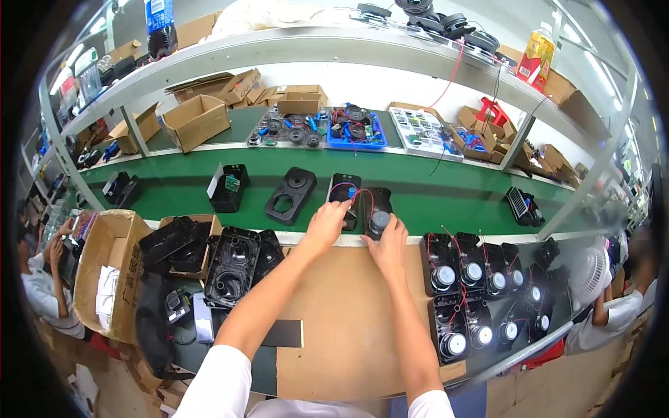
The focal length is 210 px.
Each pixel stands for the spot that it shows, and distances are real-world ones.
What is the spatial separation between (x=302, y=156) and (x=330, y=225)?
0.479 metres

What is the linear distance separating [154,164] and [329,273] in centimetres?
115.1

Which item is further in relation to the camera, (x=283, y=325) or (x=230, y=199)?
(x=230, y=199)

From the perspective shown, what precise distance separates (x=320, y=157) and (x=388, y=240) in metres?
0.497

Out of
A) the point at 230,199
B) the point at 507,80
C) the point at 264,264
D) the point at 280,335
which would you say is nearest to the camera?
the point at 507,80

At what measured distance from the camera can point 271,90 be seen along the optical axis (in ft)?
6.643

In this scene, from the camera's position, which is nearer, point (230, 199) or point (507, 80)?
point (507, 80)

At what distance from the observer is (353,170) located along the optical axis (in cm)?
80.2

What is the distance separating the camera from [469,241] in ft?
1.896

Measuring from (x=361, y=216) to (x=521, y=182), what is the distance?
1155 mm

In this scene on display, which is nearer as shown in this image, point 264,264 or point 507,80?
point 507,80

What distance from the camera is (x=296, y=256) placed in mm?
398

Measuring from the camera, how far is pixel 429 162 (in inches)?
34.10

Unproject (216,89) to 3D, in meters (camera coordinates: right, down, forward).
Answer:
(-1.440, -1.405, 1.867)

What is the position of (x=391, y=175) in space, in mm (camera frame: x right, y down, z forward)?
(204, -139, 833)

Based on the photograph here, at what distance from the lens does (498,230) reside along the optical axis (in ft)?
2.820

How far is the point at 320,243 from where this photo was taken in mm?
428

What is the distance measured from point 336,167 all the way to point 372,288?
480 millimetres

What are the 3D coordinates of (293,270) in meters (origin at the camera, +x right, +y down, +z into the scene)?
(-0.086, 0.110, 0.370)

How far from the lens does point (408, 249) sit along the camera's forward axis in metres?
0.579

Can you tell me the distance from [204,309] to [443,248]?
64.4 centimetres

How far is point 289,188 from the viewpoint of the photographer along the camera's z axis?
24.33 inches

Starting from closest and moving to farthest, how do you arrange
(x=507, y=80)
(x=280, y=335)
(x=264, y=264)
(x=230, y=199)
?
(x=507, y=80), (x=280, y=335), (x=264, y=264), (x=230, y=199)
